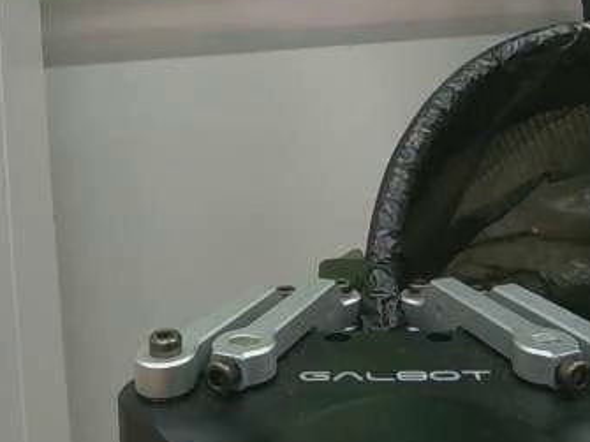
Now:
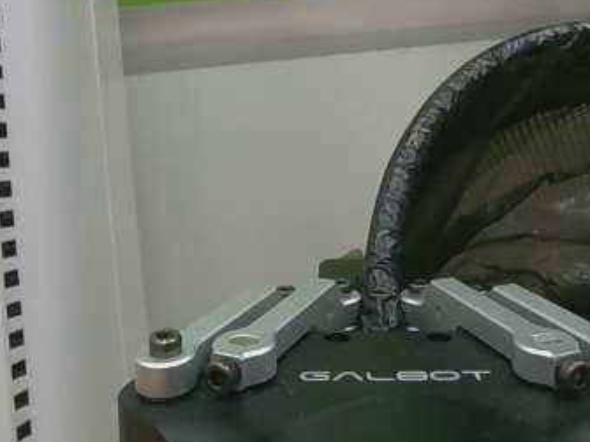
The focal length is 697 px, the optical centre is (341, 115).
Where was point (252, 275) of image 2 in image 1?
[187, 275]
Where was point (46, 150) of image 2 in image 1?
out of view
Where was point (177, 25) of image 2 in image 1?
[113, 16]
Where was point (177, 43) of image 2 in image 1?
[113, 34]
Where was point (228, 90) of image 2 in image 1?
[165, 84]
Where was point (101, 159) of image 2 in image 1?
out of view
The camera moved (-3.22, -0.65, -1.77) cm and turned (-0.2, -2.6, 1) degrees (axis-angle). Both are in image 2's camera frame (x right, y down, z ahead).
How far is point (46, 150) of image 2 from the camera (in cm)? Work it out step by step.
Same point in image 1: out of view, so can't triangulate
Depth ≈ 33.3 cm
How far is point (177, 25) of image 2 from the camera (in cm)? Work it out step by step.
Same point in image 1: (113, 16)
Lens distortion: small
Without the rotation = (113, 16) rotated by (0.2, 2.6, -1) degrees = (146, 19)
Parallax in x = 146 − 177 = -31 px
Pixels from centre = 146 − 341 = -195 px
Depth = (focal length × move right − pixels from centre × move ahead) ÷ parallax = (697 × (-3.22) − (-195) × (-1.77)) ÷ (-31) = (-2244.34 − 345.15) ÷ (-31) = -2589.49 ÷ (-31) = 83.5 cm
